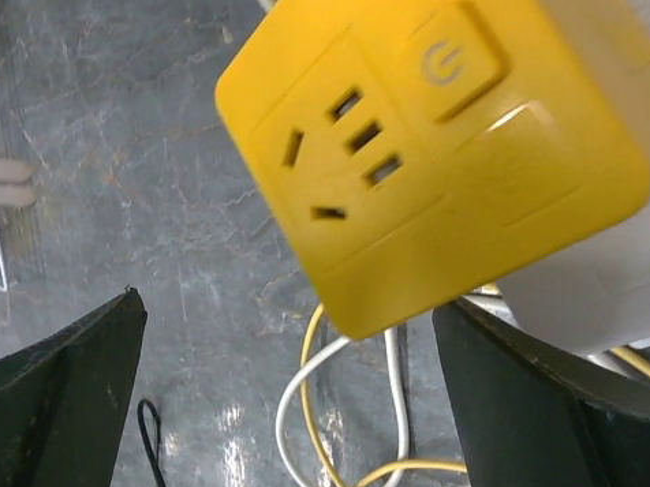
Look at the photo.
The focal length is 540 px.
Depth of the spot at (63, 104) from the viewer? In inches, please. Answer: 12.6 in
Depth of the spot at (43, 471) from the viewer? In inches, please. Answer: 3.5 in
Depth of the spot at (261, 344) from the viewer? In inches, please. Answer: 10.1 in
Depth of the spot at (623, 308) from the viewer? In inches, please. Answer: 4.9 in
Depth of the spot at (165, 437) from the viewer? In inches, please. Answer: 13.2 in
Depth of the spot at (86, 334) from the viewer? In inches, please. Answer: 4.3 in
